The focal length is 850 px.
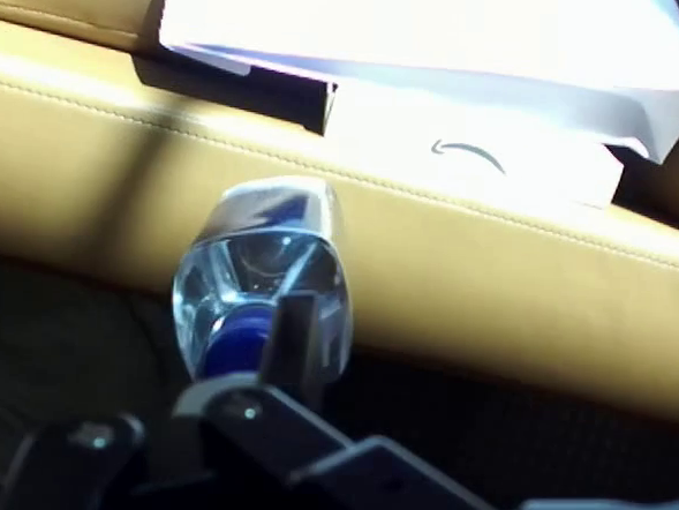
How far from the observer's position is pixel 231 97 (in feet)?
1.547

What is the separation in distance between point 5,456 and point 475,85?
660mm

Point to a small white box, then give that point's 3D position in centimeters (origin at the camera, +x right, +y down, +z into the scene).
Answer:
(473, 158), at (7.2, -5.2, 44.7)

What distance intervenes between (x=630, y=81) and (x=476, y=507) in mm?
417

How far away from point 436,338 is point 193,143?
0.159m

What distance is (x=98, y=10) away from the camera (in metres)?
0.637

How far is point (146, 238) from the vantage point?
1.408 feet

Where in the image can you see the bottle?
(262, 261)

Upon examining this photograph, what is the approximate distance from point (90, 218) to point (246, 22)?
0.130 metres

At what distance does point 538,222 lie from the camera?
0.437 metres

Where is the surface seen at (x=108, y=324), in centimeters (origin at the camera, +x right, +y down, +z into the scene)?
(-22.5, 6.8, 84.8)

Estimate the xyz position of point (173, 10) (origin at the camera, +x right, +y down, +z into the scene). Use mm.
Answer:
(-86, -128, 449)

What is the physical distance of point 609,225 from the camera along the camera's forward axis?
444 mm

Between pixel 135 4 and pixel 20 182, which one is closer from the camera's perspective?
pixel 20 182

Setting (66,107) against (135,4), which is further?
(135,4)

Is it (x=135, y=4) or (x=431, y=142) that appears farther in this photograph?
(x=135, y=4)

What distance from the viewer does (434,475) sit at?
0.095 metres

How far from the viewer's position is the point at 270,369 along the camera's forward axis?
130 mm

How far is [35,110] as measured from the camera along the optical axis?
16.38 inches
